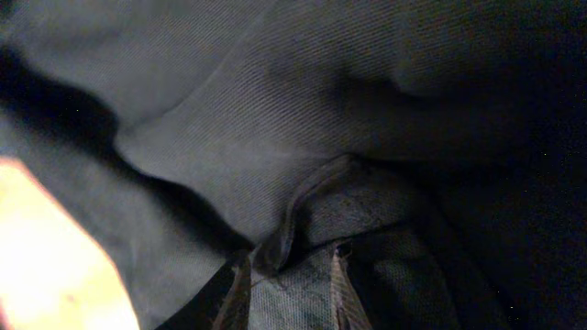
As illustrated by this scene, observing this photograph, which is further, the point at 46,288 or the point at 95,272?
the point at 46,288

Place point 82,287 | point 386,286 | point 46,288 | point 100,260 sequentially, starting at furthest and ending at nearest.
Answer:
1. point 46,288
2. point 82,287
3. point 100,260
4. point 386,286

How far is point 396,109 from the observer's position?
0.315ft

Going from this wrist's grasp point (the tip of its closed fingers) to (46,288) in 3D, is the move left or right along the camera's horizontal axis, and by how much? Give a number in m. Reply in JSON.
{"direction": "left", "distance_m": 0.211}

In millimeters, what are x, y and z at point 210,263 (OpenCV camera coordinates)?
(-41, 51, 152)

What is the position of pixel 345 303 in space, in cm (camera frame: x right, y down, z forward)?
(1.5, 3.9, 8.2)

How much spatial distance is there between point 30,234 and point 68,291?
0.194ft

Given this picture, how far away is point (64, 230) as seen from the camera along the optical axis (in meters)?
0.210

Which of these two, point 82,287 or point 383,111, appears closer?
point 383,111

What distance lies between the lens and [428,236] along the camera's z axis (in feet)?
0.325

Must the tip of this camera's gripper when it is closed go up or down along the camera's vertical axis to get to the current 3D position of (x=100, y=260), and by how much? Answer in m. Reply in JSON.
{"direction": "down", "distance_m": 0.029}

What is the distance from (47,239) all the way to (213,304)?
0.802ft

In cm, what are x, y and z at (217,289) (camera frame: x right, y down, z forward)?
(-1.7, 2.8, 6.7)

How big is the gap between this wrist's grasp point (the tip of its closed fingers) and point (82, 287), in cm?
20.4

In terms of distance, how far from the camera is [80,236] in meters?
0.201

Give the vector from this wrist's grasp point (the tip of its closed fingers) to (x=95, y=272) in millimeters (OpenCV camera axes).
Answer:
(-132, 39, 105)

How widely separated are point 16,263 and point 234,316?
0.324m

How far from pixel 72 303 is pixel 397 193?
26.6 cm

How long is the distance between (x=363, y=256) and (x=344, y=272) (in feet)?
0.071

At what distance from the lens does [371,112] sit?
99 mm

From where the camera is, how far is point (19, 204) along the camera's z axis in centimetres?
24.0

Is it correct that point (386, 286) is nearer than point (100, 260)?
Yes

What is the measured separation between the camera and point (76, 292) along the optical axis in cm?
22.4

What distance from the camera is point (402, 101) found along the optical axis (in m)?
0.095

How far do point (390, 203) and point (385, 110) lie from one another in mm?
31

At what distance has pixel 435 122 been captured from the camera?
0.304 feet

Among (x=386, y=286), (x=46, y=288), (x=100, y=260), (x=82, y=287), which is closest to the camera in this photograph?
(x=386, y=286)
